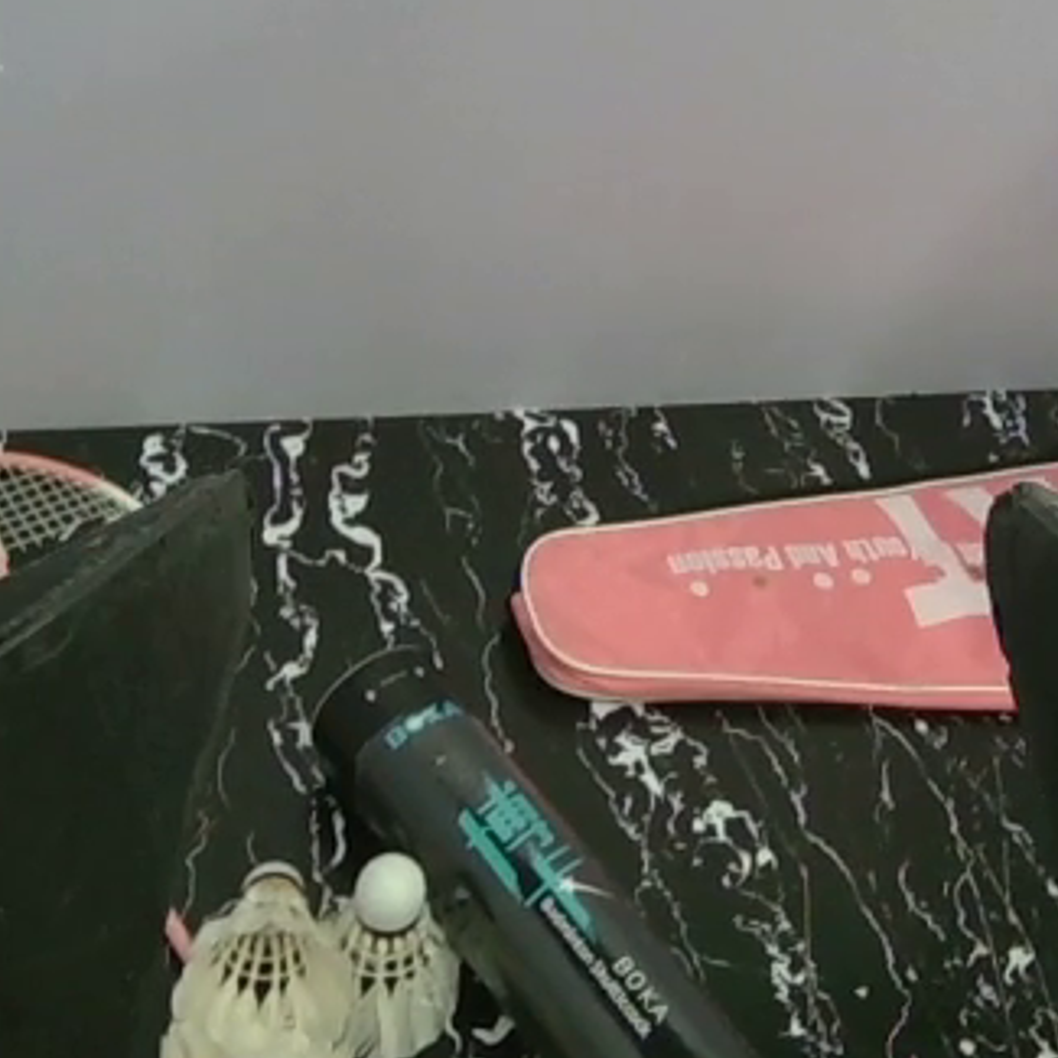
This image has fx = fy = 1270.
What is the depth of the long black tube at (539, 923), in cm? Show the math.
Physical size ≈ 6.2 cm
Edge pixels: (479, 974), (602, 872)
Size in the image = sqrt((602 - 479)^2 + (974 - 872)^2) = 160 px
Distance from the camera = focal length * physical size / size in the image = 1270 * 6.2 / 160 = 49.2 cm
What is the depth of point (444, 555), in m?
0.73
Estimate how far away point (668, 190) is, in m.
0.77
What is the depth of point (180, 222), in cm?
69.3
